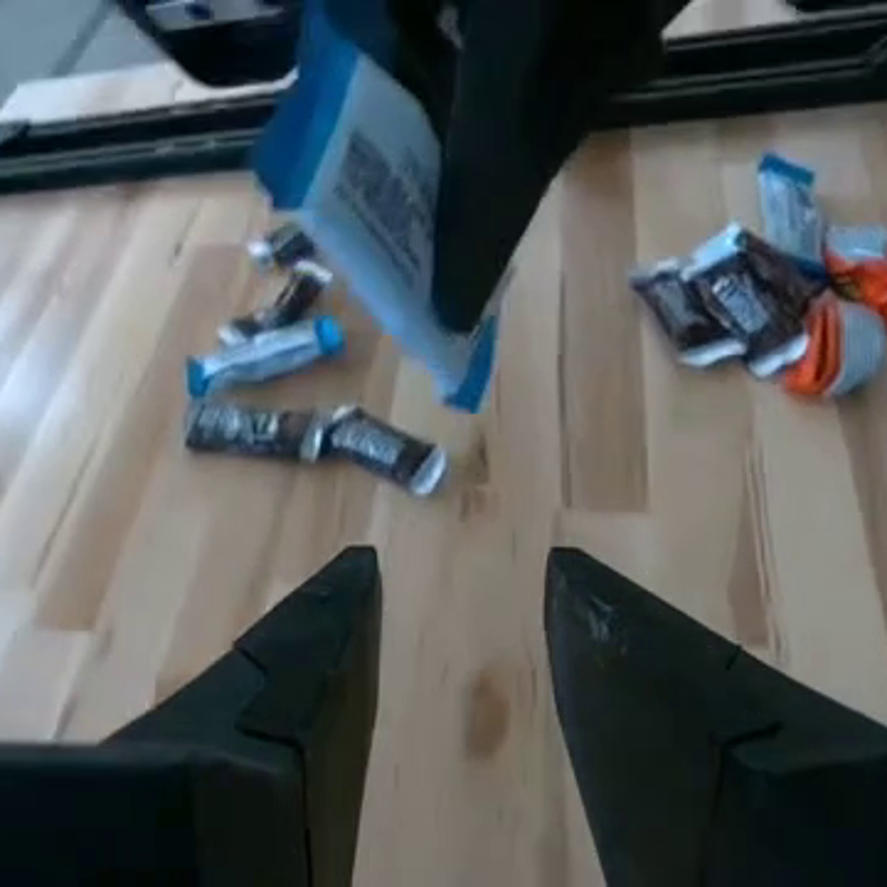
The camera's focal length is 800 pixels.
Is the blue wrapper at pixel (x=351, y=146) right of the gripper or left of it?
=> left
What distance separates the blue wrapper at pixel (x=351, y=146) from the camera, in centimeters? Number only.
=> 12.2
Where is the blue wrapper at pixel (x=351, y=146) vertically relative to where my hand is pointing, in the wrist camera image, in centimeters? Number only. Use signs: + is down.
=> -5.7
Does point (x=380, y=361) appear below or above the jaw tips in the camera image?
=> above
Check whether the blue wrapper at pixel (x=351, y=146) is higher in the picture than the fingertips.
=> yes
